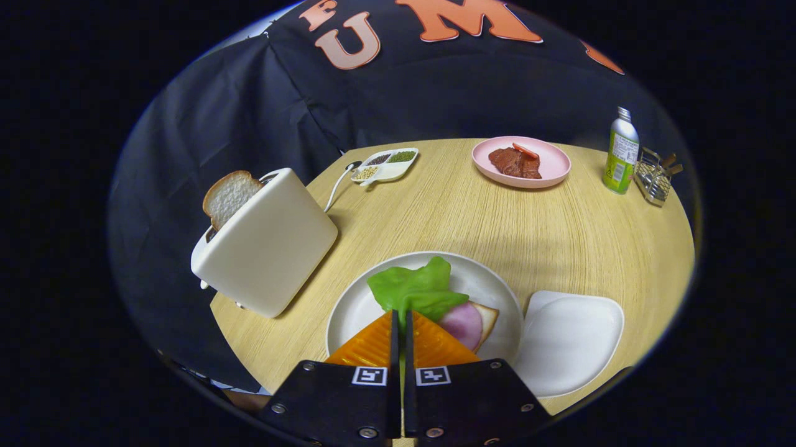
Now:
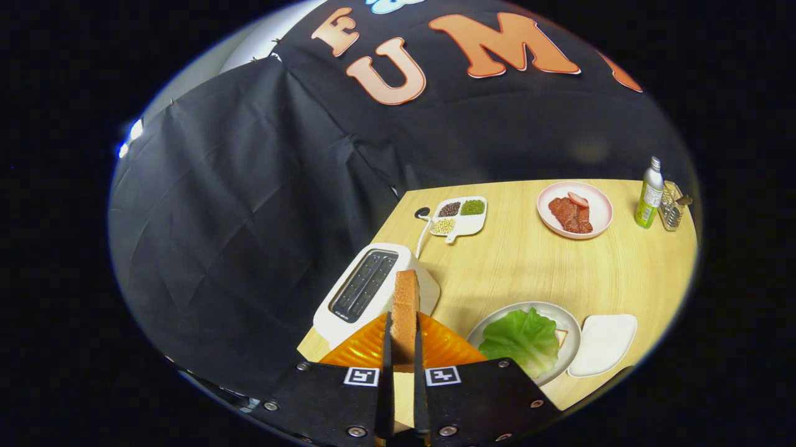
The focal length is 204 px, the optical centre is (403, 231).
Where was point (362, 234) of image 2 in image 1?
hidden
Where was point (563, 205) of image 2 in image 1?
[505, 153]
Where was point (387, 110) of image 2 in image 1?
[345, 75]
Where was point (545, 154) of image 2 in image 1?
[497, 115]
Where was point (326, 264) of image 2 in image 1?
hidden
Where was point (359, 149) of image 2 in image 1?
[312, 111]
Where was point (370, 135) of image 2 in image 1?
[325, 97]
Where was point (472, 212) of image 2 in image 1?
[399, 160]
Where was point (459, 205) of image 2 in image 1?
[389, 155]
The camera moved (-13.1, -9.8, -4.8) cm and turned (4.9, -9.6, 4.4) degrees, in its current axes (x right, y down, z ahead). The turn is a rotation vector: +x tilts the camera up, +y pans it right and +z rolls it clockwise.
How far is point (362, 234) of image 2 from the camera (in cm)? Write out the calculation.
Match in image 1: hidden, so can't triangulate
Depth by eye ≈ 102.9 cm
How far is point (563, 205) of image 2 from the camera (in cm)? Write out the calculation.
Match in image 1: (505, 153)
Lens distortion: too large to triangulate
Depth by eye ≈ 37.7 cm
